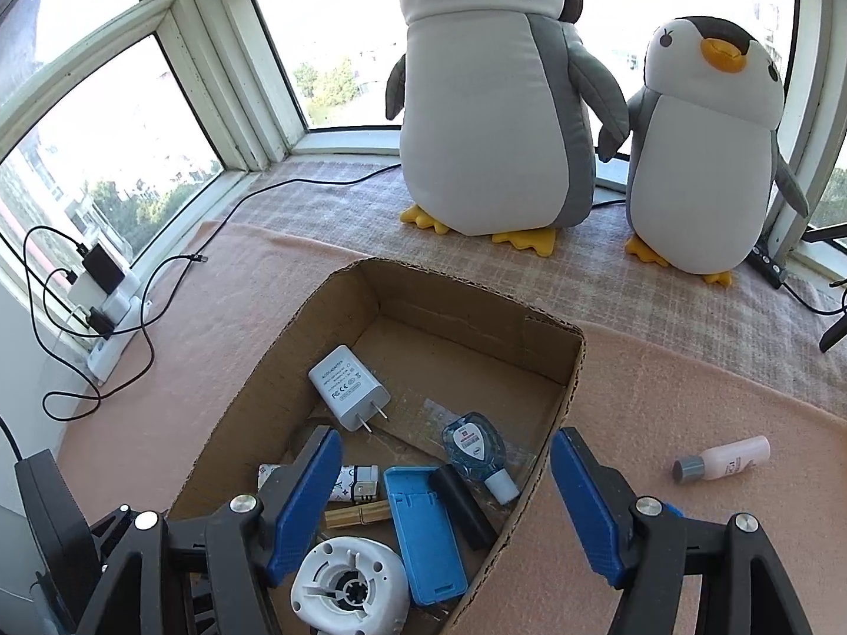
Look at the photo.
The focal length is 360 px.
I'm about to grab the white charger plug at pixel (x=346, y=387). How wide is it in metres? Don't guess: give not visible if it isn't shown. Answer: About 0.036 m.
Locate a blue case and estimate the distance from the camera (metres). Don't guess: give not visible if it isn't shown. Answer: (x=423, y=534), 0.171 m
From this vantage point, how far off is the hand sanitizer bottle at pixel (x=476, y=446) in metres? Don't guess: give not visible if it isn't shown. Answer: About 0.194 m.
